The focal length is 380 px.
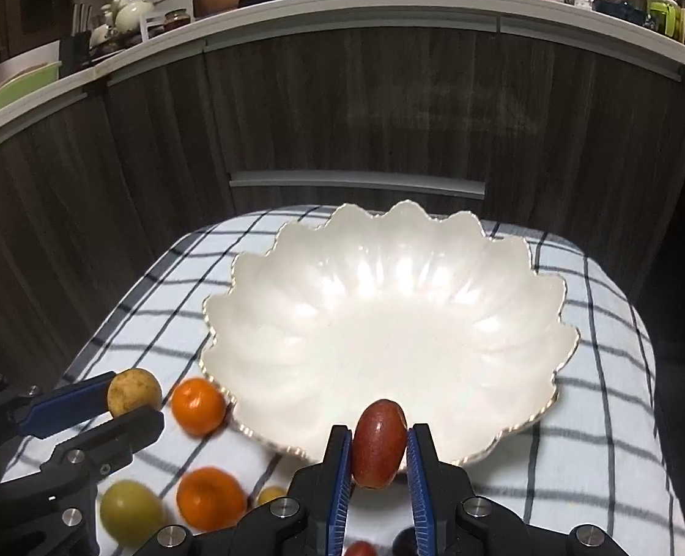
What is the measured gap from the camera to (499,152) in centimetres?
64.9

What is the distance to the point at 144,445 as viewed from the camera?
129mm

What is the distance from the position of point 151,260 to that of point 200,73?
64.9cm

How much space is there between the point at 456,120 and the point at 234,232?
44.5cm

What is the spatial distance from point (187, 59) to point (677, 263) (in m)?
1.095

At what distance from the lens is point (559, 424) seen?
0.762 feet

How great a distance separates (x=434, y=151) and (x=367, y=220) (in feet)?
1.291

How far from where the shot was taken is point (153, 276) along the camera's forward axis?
44.1 cm

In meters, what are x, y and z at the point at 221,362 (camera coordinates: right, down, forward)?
(-0.087, 0.058, 0.256)

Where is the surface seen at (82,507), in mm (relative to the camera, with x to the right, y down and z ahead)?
(-83, 65, 79)

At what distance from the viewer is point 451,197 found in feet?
2.406

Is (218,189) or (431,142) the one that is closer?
(431,142)

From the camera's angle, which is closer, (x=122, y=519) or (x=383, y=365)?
(x=122, y=519)

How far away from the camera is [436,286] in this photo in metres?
0.359

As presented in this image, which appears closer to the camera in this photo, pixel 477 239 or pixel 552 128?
pixel 477 239

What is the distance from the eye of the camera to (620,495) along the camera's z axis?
17.1cm

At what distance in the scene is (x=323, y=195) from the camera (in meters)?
0.823
